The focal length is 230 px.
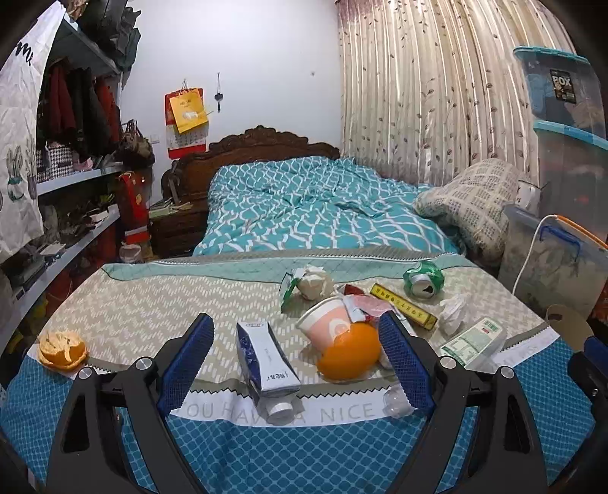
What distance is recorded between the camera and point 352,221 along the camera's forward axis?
3.350 ft

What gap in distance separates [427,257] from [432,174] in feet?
3.81

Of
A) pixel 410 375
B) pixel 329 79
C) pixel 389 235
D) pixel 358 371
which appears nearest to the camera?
pixel 410 375

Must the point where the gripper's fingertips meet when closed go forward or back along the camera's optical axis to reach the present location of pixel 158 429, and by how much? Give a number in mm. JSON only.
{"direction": "back", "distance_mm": 89}

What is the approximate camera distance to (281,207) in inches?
50.26

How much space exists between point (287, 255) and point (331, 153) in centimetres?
203.5

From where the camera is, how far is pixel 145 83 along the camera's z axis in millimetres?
1374

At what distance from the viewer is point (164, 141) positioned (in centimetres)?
170.3

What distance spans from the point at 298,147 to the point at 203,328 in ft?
7.58

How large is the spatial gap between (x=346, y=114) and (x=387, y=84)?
26.74 inches

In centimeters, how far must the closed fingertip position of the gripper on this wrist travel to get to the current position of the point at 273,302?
31.7

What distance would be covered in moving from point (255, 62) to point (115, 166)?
5.248 ft

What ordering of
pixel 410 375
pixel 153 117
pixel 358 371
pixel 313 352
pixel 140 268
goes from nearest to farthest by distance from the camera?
pixel 410 375
pixel 358 371
pixel 313 352
pixel 140 268
pixel 153 117

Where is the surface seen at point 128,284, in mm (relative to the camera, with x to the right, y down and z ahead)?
(-414, 72, 456)

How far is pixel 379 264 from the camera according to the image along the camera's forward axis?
0.57 m

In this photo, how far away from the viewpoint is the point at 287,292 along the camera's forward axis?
401mm

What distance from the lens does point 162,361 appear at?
7.2 centimetres

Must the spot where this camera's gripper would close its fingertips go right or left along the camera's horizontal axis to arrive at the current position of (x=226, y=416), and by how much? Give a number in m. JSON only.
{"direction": "left", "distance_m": 0.077}

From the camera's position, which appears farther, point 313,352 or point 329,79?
point 329,79

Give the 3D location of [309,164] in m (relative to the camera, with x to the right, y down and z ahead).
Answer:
(0.101, -0.835, 2.030)

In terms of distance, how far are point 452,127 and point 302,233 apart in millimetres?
1248

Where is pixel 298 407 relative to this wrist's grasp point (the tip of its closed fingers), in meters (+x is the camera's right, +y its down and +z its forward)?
(0.001, 0.140, 0.098)

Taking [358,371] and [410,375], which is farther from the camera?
[358,371]

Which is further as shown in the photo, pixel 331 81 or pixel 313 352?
pixel 331 81

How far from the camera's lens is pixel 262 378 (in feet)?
0.70

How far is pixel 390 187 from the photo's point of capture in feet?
5.11

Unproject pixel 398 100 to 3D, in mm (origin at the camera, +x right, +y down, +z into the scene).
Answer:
(794, -1232, 1432)
